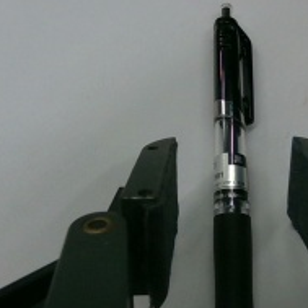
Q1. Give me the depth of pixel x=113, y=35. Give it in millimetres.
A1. 171 millimetres from the camera.

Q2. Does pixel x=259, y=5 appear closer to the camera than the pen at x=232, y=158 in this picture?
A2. no

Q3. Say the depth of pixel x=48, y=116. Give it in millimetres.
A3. I'd say 155 millimetres.

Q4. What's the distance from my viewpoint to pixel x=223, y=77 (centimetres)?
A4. 13.5 centimetres, roughly.

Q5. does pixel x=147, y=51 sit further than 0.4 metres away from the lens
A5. no

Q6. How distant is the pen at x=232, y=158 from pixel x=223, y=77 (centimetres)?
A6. Approximately 3.5 centimetres.

